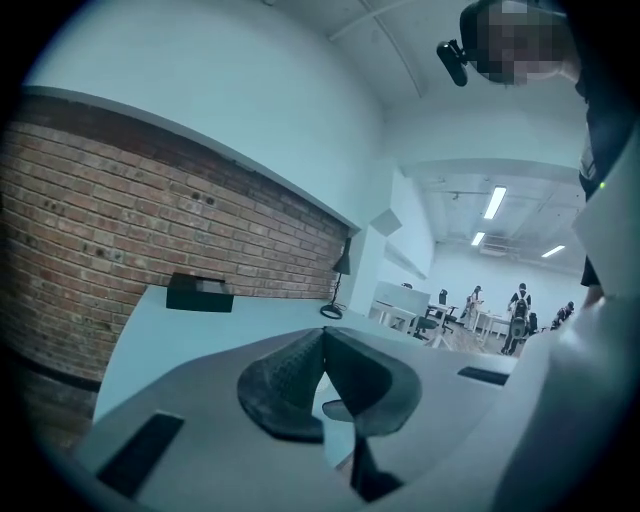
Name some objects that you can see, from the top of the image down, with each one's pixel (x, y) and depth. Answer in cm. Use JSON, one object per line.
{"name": "black desk lamp", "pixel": [342, 266], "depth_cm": 90.2}
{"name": "black box", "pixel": [184, 291], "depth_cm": 41.4}
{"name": "white desk", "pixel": [409, 318], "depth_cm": 132.7}
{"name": "black office chair", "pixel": [423, 322], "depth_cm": 221.7}

